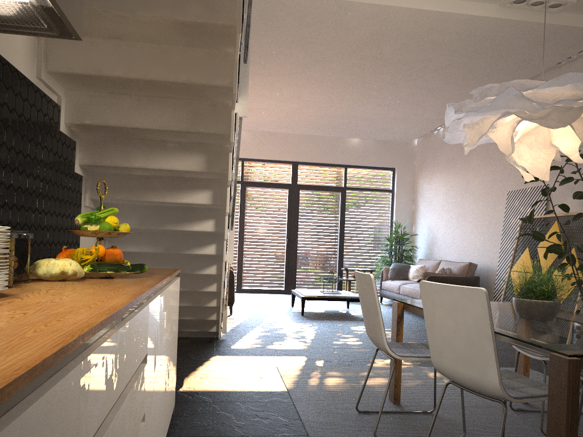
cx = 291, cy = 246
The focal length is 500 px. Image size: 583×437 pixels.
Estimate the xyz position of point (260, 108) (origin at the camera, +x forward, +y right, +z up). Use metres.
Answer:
(8.77, -0.54, 2.39)

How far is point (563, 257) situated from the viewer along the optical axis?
6.09m

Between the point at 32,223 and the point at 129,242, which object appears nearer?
the point at 32,223

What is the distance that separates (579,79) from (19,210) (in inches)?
98.5

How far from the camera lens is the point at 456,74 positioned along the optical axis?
6.68 metres

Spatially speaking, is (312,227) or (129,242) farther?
(312,227)

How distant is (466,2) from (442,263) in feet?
15.9

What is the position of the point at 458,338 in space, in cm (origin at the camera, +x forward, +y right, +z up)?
(219, 73, -40)

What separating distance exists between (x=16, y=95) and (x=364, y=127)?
8380 millimetres

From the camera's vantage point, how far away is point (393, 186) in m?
11.3

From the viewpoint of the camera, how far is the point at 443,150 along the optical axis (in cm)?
991

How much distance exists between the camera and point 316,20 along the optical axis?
5.27m

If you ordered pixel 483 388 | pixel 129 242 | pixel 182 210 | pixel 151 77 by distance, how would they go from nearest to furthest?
pixel 483 388, pixel 151 77, pixel 182 210, pixel 129 242

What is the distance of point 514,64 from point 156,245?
5.02m

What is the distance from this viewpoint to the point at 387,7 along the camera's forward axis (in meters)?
4.91

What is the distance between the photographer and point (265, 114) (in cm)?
914

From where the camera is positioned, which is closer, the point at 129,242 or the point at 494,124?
the point at 494,124

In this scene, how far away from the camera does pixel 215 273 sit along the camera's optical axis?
4170 millimetres

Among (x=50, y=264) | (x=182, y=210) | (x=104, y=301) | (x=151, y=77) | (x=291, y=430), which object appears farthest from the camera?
(x=182, y=210)

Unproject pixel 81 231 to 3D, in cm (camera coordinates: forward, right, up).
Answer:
(209, -87, 6)

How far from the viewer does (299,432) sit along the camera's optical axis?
9.39 ft

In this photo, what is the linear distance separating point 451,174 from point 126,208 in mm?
7410

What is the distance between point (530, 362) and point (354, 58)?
4.05 m
